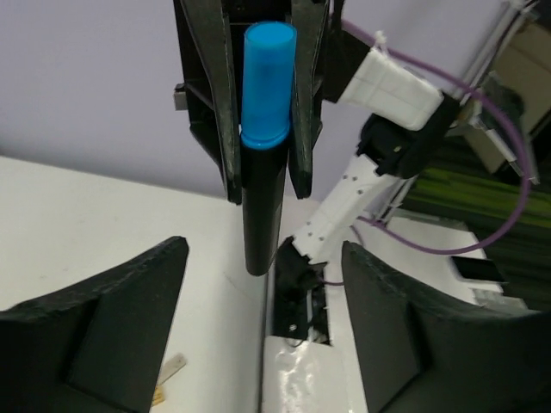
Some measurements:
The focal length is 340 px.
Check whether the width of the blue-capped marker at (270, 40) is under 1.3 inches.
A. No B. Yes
B
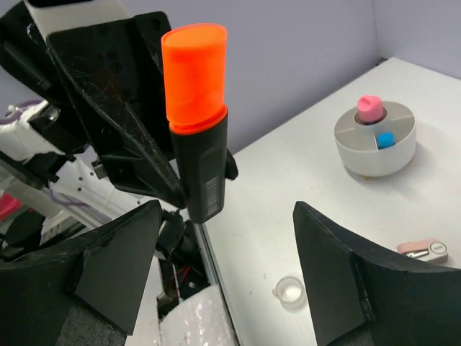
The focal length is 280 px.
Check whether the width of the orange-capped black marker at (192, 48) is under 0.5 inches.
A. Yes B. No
B
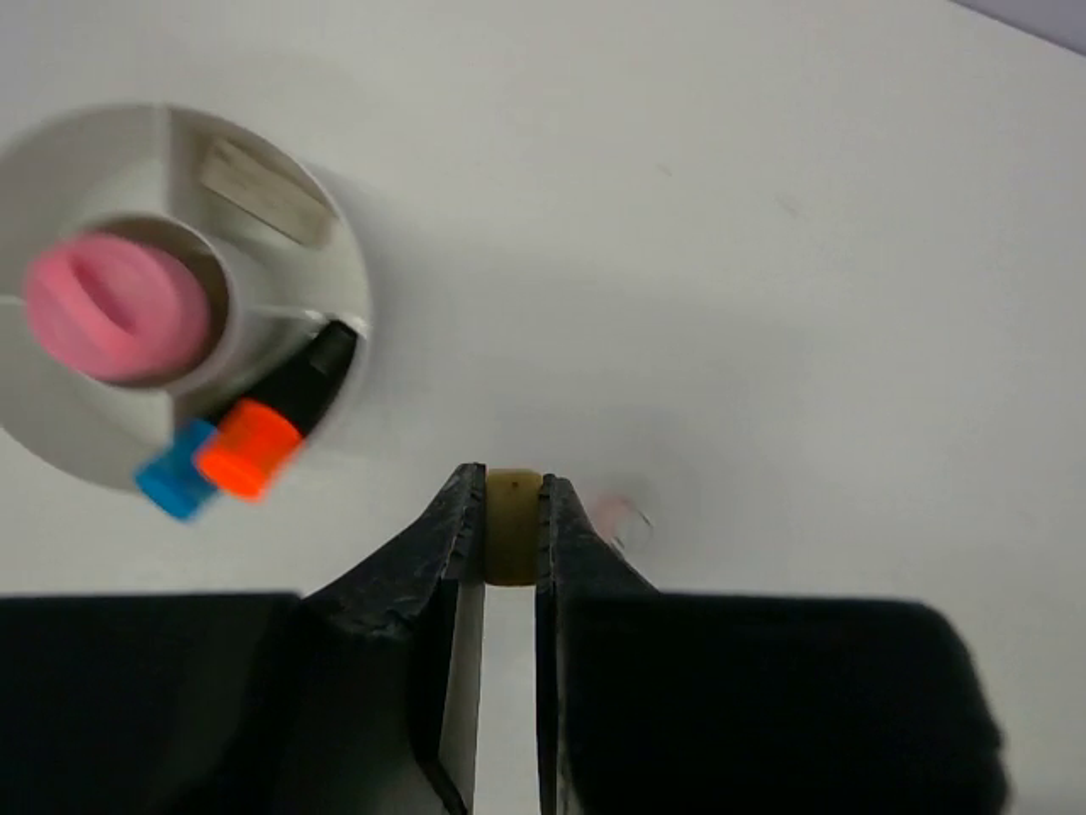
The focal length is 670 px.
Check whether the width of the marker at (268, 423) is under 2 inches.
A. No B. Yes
B
